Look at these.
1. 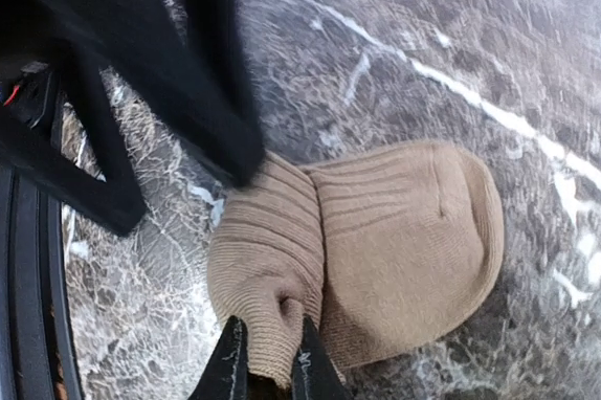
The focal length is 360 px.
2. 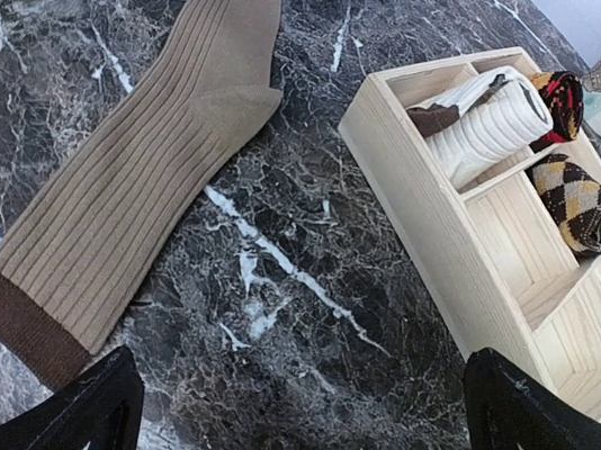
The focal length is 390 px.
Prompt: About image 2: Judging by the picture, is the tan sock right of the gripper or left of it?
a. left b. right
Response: a. left

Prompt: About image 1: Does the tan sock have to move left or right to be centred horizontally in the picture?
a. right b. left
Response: b. left

